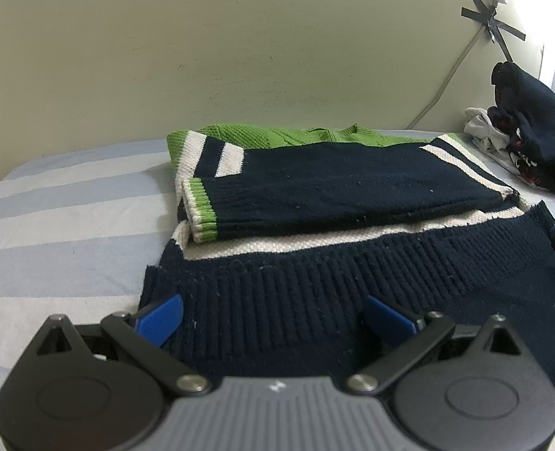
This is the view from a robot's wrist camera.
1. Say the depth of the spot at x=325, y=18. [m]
0.349 meters from the camera.
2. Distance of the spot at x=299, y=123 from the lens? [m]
It's about 0.445 meters away.
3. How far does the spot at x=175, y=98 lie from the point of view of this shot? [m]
The spot at x=175, y=98 sits about 0.383 meters away.
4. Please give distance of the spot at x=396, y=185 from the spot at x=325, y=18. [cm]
Estimated: 29.3 centimeters.
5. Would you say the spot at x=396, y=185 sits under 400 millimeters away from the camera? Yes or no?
Yes
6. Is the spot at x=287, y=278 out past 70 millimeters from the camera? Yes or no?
Yes
